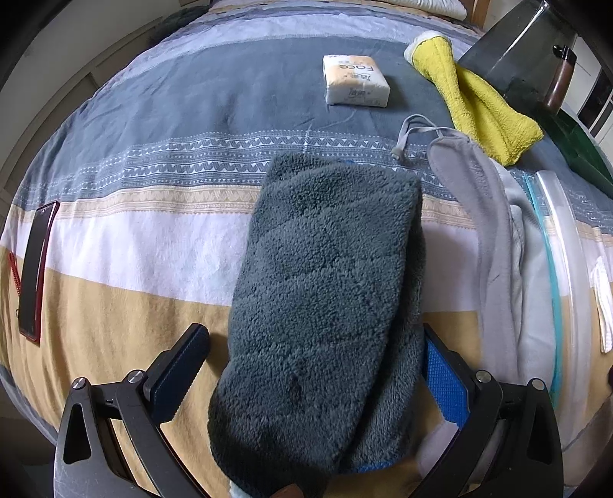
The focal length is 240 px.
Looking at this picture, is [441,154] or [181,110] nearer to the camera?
[441,154]

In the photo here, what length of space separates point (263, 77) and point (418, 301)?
0.25 m

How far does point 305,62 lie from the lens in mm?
206

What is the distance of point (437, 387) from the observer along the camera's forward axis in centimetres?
7.4

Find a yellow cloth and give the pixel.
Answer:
(487, 107)

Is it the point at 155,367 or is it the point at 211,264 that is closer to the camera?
the point at 155,367

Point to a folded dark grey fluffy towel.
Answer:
(326, 291)

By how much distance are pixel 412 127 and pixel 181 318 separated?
0.22m

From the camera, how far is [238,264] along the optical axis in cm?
12.7

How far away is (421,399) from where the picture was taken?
0.10 metres

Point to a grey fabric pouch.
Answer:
(494, 230)

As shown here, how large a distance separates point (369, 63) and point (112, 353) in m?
0.33

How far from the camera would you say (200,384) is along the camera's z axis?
107 millimetres

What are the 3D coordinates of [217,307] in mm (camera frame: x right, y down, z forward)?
(-49, 25, 123)

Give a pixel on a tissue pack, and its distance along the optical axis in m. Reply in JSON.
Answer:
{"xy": [356, 81], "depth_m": 0.156}

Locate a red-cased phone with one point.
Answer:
(35, 268)

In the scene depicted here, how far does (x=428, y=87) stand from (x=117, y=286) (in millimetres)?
346

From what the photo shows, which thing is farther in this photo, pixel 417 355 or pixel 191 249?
pixel 191 249

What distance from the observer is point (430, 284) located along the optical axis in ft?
0.41

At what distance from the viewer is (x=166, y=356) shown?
78 mm

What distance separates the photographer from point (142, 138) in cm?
17.3

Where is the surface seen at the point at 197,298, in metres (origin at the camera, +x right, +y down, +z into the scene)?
(-0.062, 0.021, 0.124)
